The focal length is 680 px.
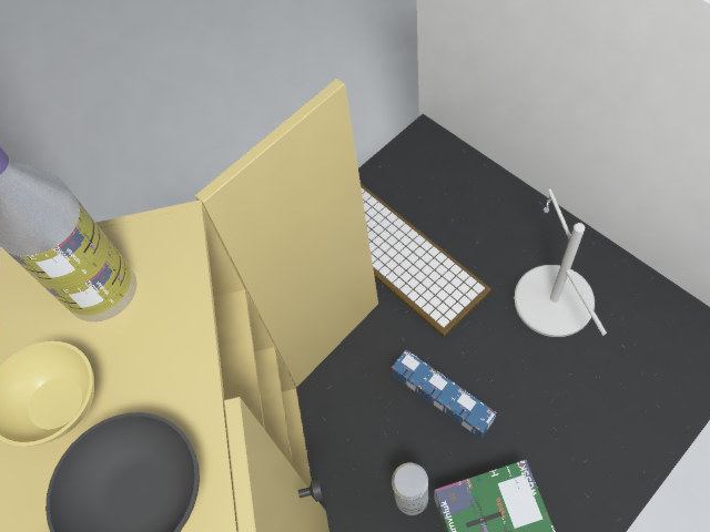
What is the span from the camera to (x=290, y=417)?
1180 mm

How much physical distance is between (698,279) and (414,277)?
1.666ft

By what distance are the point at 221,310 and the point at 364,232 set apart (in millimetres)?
280

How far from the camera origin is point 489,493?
1014mm

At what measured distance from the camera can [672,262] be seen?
47.38 inches

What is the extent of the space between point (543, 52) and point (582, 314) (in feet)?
1.517

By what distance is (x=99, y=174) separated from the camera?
2509 mm

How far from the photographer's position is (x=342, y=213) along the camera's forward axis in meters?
0.960

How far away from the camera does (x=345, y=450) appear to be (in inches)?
45.28

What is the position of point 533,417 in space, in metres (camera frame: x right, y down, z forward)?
(0.302, 0.257, 1.145)

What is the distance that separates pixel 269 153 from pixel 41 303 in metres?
0.273

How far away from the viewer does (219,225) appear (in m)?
0.762

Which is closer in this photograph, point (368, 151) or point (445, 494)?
point (445, 494)

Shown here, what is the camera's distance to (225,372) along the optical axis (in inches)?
32.46

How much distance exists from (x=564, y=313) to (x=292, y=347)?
0.495 meters

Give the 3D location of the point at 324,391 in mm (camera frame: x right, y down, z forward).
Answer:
(-53, 222, 1205)

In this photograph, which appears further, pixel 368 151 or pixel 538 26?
pixel 368 151

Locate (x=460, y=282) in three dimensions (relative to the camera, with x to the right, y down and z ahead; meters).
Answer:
(0.198, 0.030, 1.266)

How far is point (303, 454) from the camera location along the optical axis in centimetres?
114.6

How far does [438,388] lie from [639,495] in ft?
1.179
